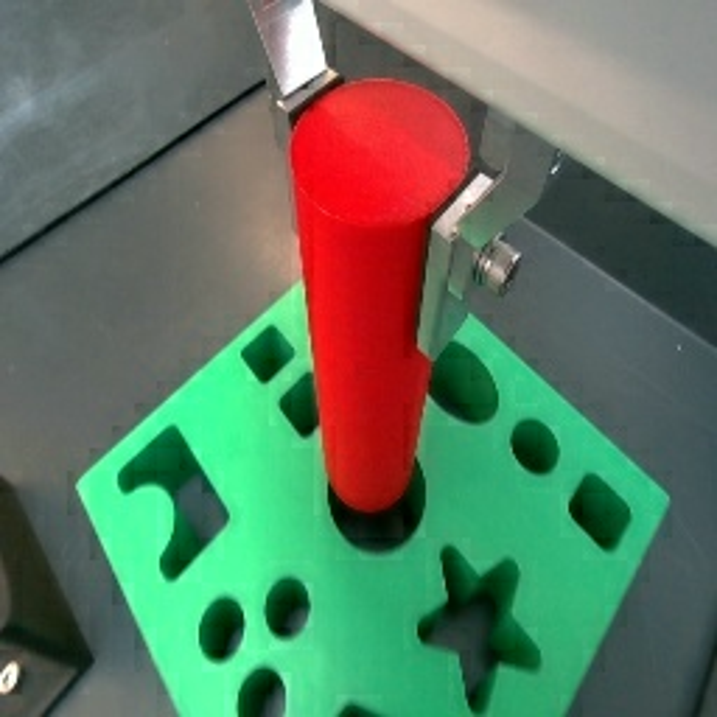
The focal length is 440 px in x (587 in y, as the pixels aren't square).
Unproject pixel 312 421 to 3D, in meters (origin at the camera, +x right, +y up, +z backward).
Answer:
(-0.026, -0.033, -0.303)

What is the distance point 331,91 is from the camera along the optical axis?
133 millimetres

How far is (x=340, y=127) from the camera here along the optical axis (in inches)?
4.85

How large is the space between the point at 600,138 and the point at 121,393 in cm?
33.8

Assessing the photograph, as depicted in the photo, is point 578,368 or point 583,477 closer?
point 583,477

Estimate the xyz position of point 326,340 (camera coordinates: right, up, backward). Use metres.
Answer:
(-0.008, 0.004, -0.144)

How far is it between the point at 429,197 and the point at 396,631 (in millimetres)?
158

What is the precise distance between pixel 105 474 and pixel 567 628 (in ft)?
0.81

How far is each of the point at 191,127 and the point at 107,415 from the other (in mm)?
269

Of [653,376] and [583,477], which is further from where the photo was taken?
[653,376]

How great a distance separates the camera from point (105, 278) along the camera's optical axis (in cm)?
38.2

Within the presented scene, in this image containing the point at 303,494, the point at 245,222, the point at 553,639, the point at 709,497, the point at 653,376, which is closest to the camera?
the point at 553,639

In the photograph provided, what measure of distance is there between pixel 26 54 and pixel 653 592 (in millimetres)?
591

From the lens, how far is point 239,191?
0.43 metres

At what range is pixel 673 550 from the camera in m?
0.27

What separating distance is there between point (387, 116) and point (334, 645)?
17.3cm

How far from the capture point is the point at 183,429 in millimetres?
256

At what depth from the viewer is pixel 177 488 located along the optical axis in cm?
28.9

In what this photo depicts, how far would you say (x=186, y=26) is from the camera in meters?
0.47

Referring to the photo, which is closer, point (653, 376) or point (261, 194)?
point (653, 376)

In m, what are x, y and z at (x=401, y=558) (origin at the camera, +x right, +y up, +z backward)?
(0.026, -0.076, -0.220)

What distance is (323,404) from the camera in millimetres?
176

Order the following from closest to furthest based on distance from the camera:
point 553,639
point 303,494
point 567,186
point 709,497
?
1. point 553,639
2. point 303,494
3. point 709,497
4. point 567,186
